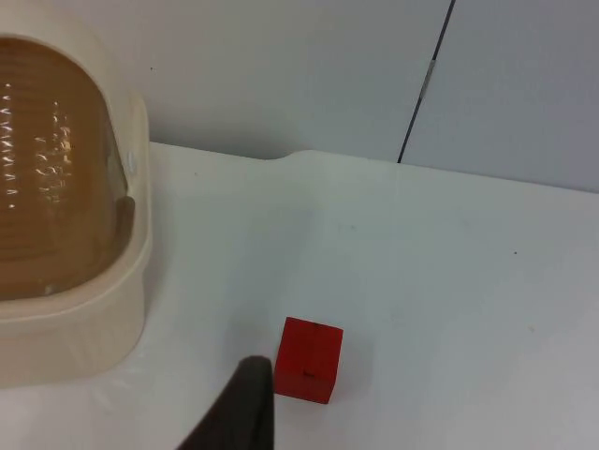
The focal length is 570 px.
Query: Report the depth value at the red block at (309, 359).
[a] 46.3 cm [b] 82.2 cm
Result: [a] 46.3 cm
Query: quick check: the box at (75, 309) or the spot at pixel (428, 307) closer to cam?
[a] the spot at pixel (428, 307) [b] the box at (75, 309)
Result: [b] the box at (75, 309)
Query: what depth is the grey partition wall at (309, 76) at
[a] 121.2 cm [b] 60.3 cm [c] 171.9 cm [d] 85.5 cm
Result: [b] 60.3 cm
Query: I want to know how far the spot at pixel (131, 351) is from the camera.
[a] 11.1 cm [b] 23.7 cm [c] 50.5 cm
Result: [c] 50.5 cm
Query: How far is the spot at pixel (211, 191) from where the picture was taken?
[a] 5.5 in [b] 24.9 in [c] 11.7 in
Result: [b] 24.9 in
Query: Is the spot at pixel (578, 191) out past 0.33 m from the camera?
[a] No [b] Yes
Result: [b] Yes
